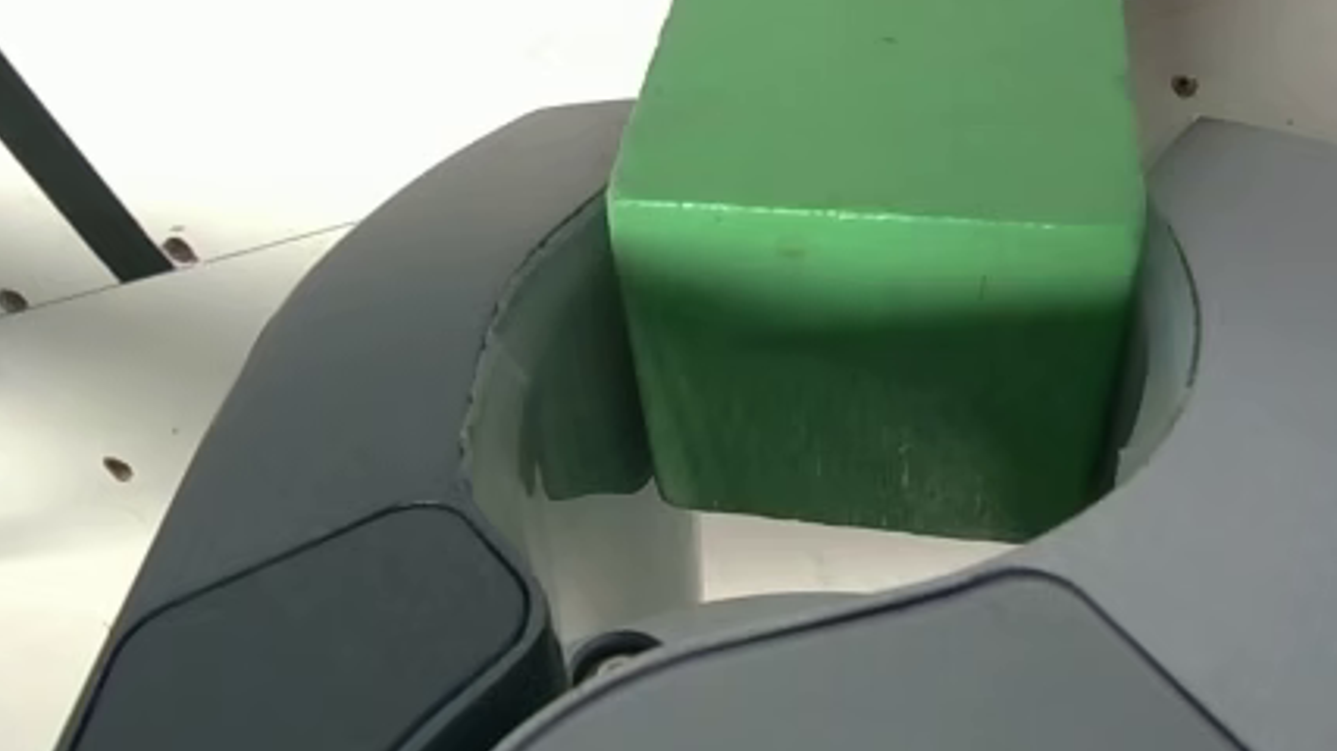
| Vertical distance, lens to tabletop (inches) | 8.3 |
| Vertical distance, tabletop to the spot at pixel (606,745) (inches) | 7.2 |
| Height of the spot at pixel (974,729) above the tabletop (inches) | 7.1 |
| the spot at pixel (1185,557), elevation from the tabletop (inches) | 6.6 |
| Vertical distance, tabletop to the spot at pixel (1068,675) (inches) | 6.9 |
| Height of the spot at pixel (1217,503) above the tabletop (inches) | 6.5 |
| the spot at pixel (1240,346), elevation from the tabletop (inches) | 5.9 |
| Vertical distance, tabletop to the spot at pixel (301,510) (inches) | 6.6 |
